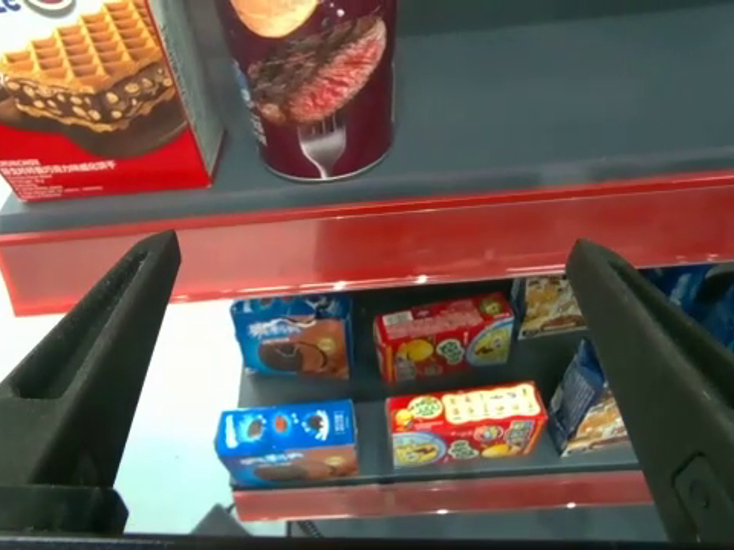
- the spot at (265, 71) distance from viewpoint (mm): 185
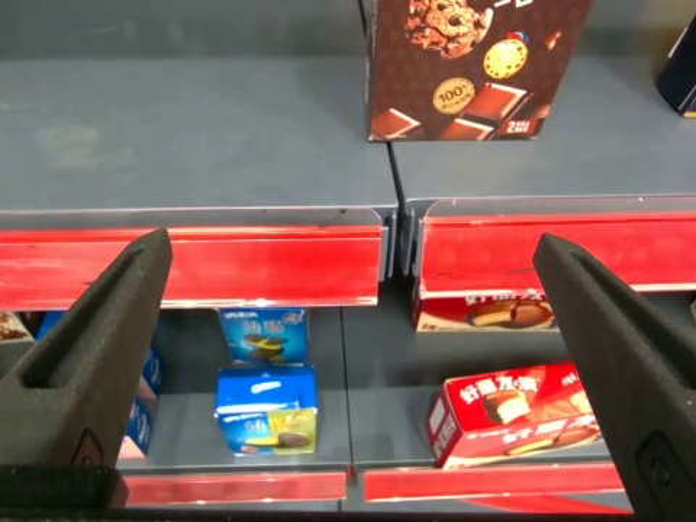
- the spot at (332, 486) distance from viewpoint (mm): 553
